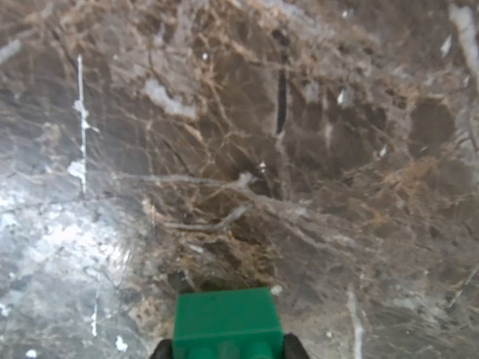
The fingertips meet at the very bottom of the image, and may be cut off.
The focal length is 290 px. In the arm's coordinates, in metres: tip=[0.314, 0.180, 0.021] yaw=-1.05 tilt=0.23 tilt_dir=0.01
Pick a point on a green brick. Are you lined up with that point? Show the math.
Green brick: pixel (228, 324)
Spot straight below the gripper: (230, 354)
Offset right in the picture ≈ -0.001 m
Offset up in the picture ≈ 0.016 m
Picture right, in the arm's axes = (cos(yaw), sin(yaw)) = (cos(-1.05), sin(-1.05)) = (0.498, -0.867)
Picture up, in the arm's axes = (-sin(yaw), cos(yaw)) = (0.867, 0.498)
Move = offset right × picture right + offset up × picture up = -0.001 × (0.498, -0.867) + 0.016 × (0.867, 0.498) = (0.013, 0.009) m
Goal = tip + move = (0.314, 0.180) + (0.013, 0.009) = (0.327, 0.189) m
Length of the move = √(0.013² + 0.009²) = 0.016 m
Lined up (within 0.02 m)? 0.016 < 0.02, so yes
